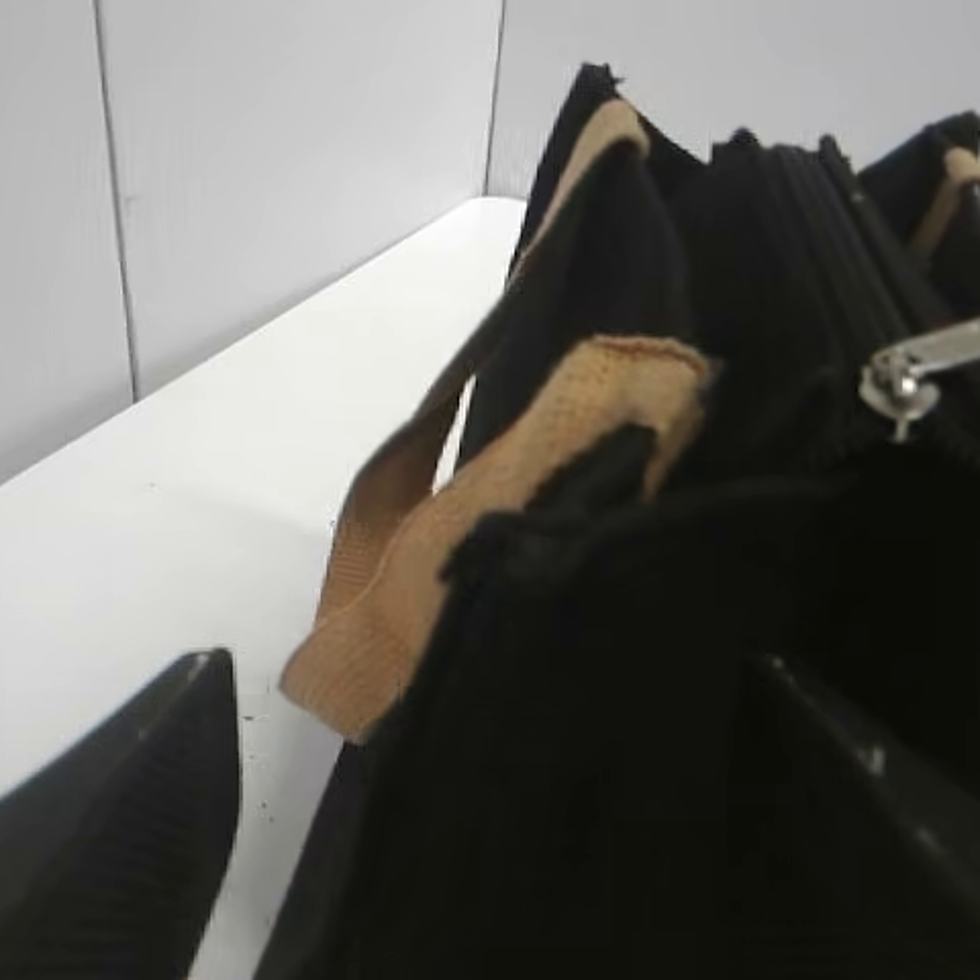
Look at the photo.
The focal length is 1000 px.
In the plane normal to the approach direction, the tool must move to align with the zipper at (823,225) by 5.0 cm to the right and 5.1 cm up.
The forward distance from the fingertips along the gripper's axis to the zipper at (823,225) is 5.1 cm.
